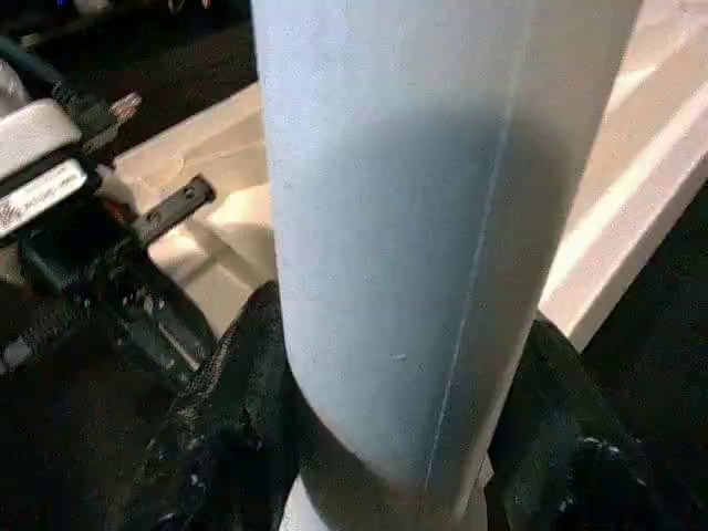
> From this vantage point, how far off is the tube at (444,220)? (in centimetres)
4.8 centimetres
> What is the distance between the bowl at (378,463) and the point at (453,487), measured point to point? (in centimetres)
I can't see the bowl here.
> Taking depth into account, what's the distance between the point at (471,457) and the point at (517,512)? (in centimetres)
1.1 centimetres
